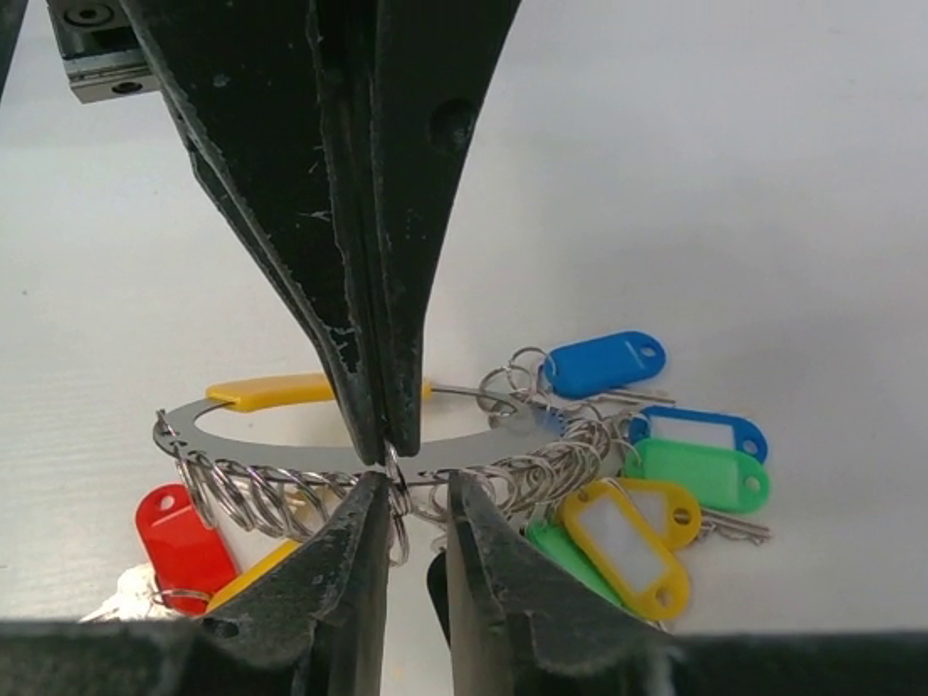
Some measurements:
- How far must the jaws travel forward to reach the level of the yellow key at column 604, row 522? A rough figure will do. Answer in a sentence.
- I'd say 4 centimetres.
- How far would my fingertips travel in a straight line to get to the blue tag at column 619, row 360? A rough figure will do. Tell me briefly.
- Close to 14 centimetres.
- In the approach direction, what's the distance between the fingertips and the green tag at column 723, row 474? A rough figure will do. Tell me briefly.
- Approximately 5 centimetres.
- Is the yellow key at column 604, row 522 on the left or right of the gripper as seen in the photo? Tell me briefly.
- right
- Which way is the green tag at column 723, row 474, left or right of the gripper jaws? Tell me briefly.
- Right, I think.
- Where does the red tag at column 189, row 553 sit, left or right, with respect to the gripper? Tell me briefly.
- Left for the red tag at column 189, row 553.
